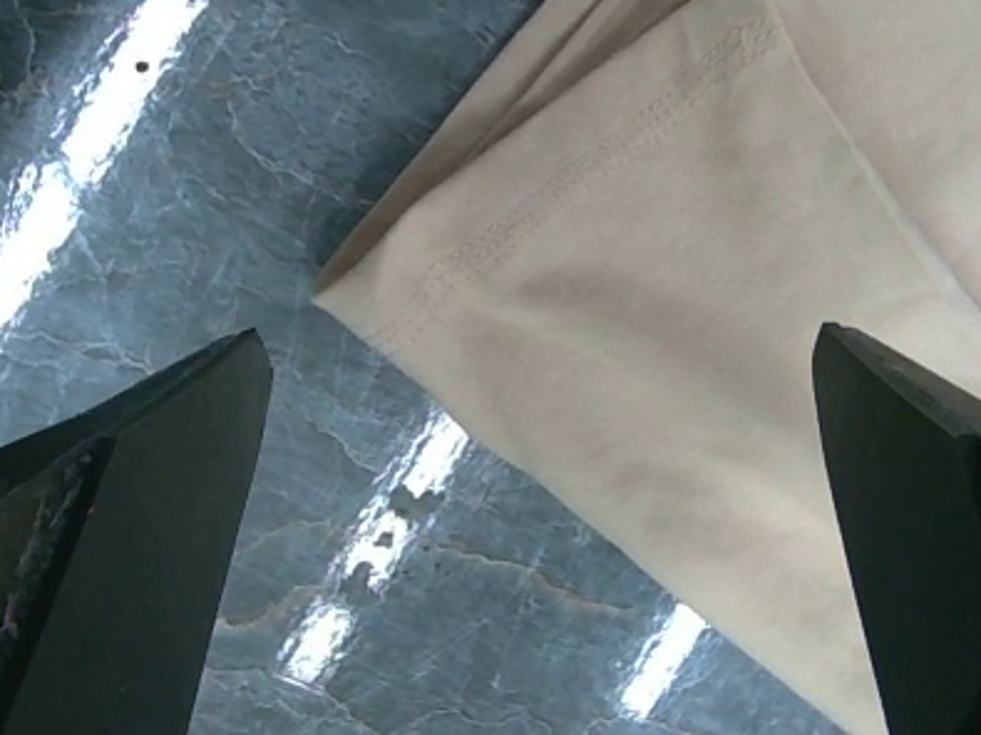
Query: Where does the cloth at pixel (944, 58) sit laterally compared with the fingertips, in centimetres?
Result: 10.7 right
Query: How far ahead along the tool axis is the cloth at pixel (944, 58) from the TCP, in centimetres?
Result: 11.8
